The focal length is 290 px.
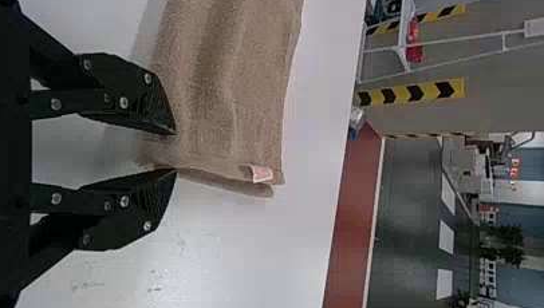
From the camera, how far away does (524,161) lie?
1099.5 cm

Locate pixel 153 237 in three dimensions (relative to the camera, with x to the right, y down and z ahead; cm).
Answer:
(-8.8, 6.2, 21.6)

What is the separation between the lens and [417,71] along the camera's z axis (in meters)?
2.067

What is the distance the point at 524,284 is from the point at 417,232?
1081.8 cm

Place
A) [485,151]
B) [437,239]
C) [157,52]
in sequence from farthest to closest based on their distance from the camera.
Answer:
[485,151], [437,239], [157,52]

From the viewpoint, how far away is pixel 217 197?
0.870 feet

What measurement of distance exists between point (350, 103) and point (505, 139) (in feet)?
36.860

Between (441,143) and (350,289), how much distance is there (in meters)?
4.684

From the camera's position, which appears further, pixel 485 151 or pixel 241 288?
pixel 485 151

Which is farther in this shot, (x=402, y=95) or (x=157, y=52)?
(x=402, y=95)

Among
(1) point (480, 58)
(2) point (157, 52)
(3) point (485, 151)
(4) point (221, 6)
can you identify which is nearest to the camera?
(2) point (157, 52)

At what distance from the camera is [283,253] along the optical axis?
0.342m

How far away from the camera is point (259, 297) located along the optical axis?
30.7 cm

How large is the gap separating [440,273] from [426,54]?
524.7 cm

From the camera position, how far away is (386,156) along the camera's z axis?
319.9 centimetres

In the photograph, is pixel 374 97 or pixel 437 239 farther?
pixel 437 239

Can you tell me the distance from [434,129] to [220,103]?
2691mm

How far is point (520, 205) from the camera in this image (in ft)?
37.451

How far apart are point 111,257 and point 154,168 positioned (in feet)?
0.214

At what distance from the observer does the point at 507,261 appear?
1153.4cm

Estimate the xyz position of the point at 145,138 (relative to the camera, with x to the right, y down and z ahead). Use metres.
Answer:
(-0.090, -0.011, 0.208)

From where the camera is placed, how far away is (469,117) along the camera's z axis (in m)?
2.176

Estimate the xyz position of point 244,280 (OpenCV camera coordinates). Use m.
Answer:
(-0.027, 0.126, 0.290)
